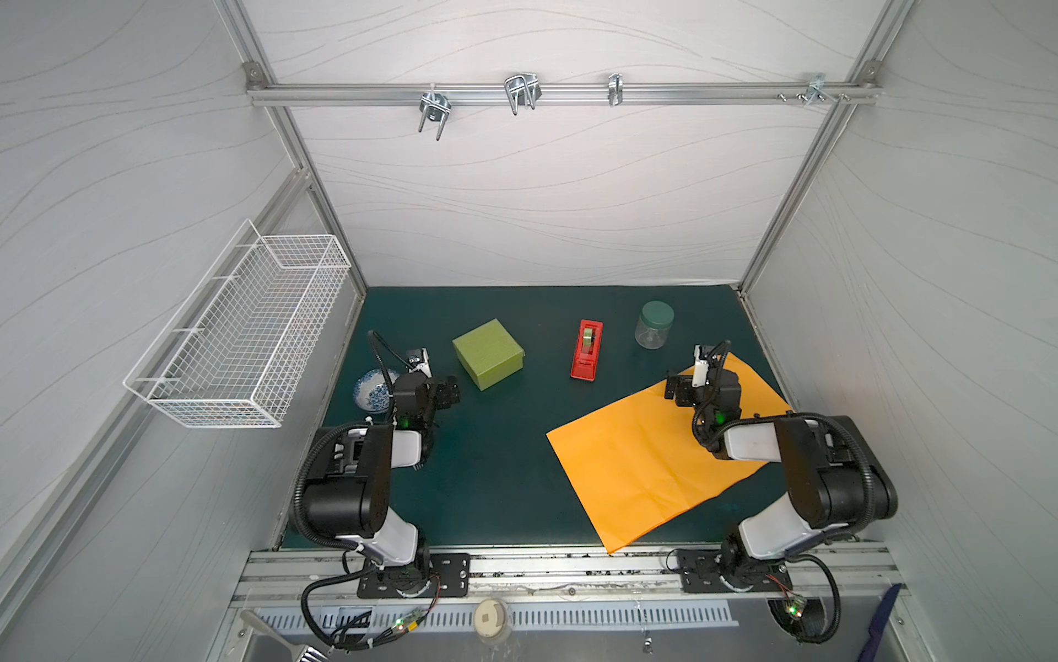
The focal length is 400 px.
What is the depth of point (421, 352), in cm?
85.0
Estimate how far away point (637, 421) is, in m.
0.970
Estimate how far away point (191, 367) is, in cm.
61.6
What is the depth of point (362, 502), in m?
0.455
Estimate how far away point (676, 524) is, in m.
0.802
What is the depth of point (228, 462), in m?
0.728
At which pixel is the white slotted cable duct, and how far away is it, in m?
(264, 617), 0.709 m
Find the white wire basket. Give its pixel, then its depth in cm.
(233, 352), 69.6 cm
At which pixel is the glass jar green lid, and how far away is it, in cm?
(654, 320), 103.5 cm
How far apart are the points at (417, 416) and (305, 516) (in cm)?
30.4
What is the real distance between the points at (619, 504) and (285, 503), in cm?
72.4
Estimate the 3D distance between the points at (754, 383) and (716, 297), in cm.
32.8
